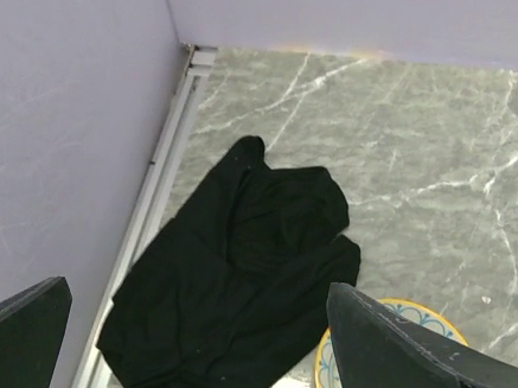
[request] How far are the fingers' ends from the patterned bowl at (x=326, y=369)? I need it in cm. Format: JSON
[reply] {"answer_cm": 26}
